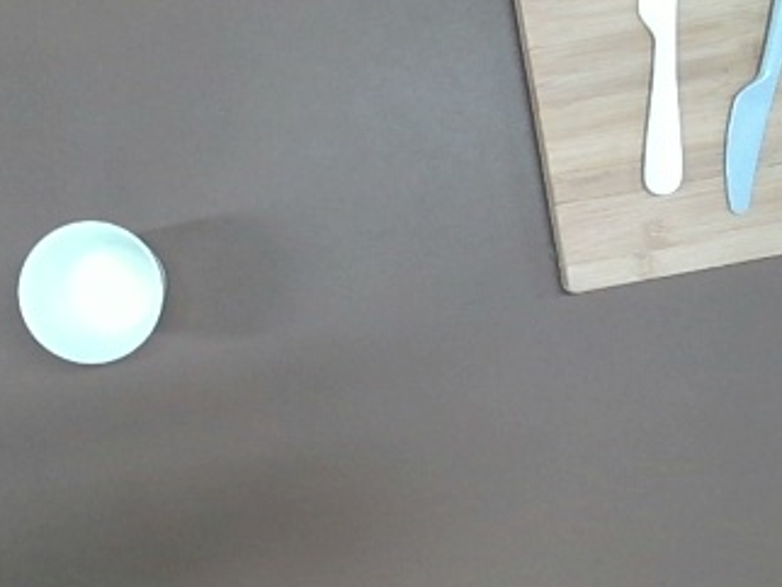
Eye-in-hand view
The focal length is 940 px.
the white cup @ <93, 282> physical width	8 cm
